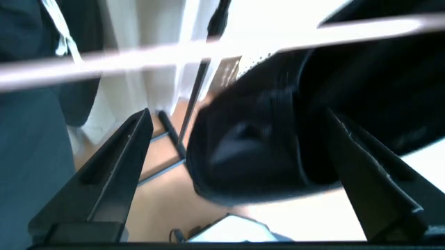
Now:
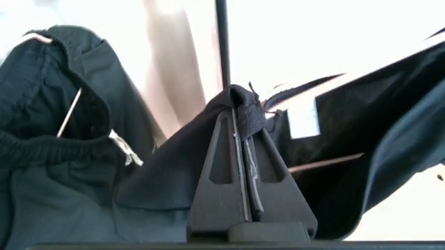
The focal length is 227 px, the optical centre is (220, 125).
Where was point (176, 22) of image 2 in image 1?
out of view
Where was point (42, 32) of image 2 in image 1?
out of view
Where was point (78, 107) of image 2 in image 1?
out of view
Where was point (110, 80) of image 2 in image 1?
out of view
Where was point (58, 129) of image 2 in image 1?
out of view
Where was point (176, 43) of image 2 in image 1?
out of view
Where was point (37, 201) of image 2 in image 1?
out of view
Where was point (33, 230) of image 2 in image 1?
out of view
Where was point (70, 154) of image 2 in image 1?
out of view
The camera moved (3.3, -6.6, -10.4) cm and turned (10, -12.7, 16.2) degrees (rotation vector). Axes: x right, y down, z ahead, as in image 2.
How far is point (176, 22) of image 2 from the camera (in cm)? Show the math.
Same point in image 1: out of view, so can't triangulate
Depth by eye ≈ 51.7 cm
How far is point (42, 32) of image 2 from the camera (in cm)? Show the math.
Same point in image 1: out of view, so can't triangulate
Depth by eye ≈ 31.3 cm
